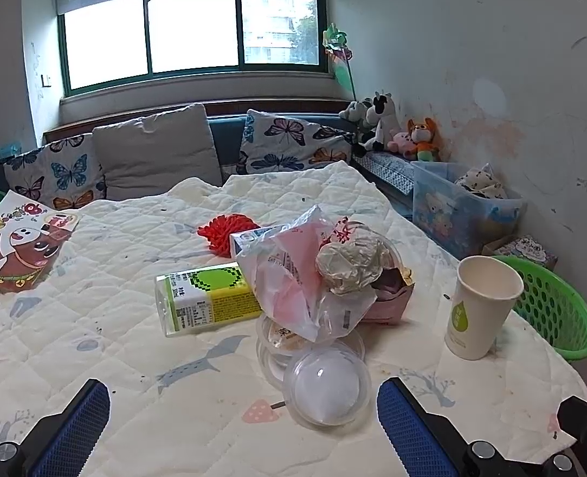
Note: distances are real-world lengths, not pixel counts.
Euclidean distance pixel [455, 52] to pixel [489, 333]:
1469 millimetres
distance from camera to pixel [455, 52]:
1228 millimetres
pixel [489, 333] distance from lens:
263 millimetres
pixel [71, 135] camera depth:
1669 millimetres
